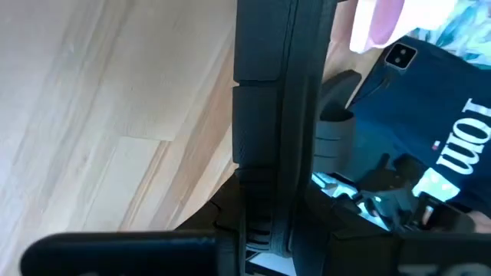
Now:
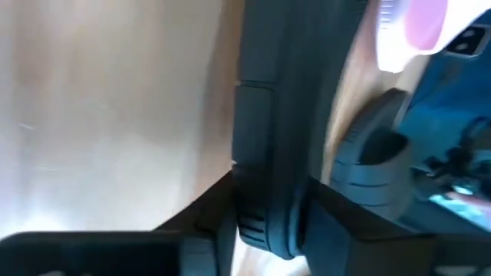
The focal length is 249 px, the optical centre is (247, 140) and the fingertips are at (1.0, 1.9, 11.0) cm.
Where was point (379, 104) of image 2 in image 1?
[340, 78]
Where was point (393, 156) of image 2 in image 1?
[342, 120]
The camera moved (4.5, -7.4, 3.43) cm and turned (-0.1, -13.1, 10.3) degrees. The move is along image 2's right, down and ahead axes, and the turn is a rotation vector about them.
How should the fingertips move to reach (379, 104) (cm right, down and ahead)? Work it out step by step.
Match in image 1: (340, 78)
Lens distortion: small
With the camera's turn undone = (340, 78) rotated by (0.1, 13.1, -10.3) degrees = (397, 47)
Shift in y = 47 − 104 = -57 px
Pixels from centre = 47 − 140 = -93 px
Depth = (focal length × move down − pixels from centre × move ahead) ÷ shift = (249 × (-7.4) − (-93) × 3.43) ÷ (-57) = (-1842.6 − (-318.99)) ÷ (-57) = -1523.61 ÷ (-57) = 26.7 cm
Right of the camera = (x − centre x) × depth ÷ focal length = (379 − 247) × 26.7 ÷ 249 = 14.2 cm
Down from the camera = (y − centre y) × depth ÷ focal length = (104 − 140) × 26.7 ÷ 249 = -3.9 cm
Offset = (right, down, depth) − fingertips = (14.2, -3.9, 26.7) − (1.0, 1.9, 11.0) = (13.2, -5.8, 15.7) cm
Between the fingers? no
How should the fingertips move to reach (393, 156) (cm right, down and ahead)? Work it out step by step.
Match in image 1: (342, 120)
Lens distortion: small
With the camera's turn undone = (342, 120) rotated by (0.1, 13.1, -10.3) degrees = (408, 93)
Shift in y = 93 − 156 = -63 px
Pixels from centre = 93 − 140 = -47 px
Depth = (focal length × move down − pixels from centre × move ahead) ÷ shift = (249 × (-7.4) − (-47) × 3.43) ÷ (-63) = (-1842.6 − (-161.21)) ÷ (-63) = -1681.39 ÷ (-63) = 26.7 cm
Right of the camera = (x − centre x) × depth ÷ focal length = (393 − 247) × 26.7 ÷ 249 = 15.7 cm
Down from the camera = (y − centre y) × depth ÷ focal length = (156 − 140) × 26.7 ÷ 249 = 1.7 cm
Offset = (right, down, depth) − fingertips = (15.7, 1.7, 26.7) − (1.0, 1.9, 11.0) = (14.7, -0.2, 15.7) cm
Between the fingers? no
